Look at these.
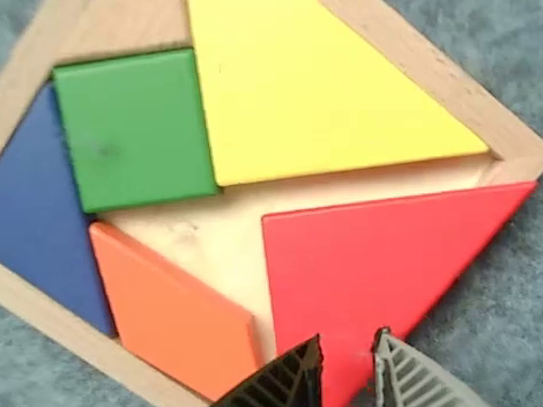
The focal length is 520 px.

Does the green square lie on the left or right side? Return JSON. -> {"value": "left"}
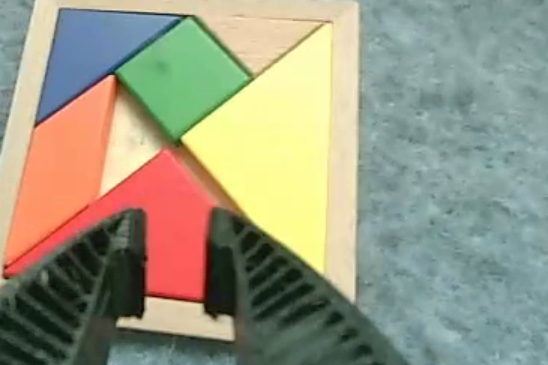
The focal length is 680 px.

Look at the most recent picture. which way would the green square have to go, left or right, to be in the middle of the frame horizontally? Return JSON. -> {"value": "right"}
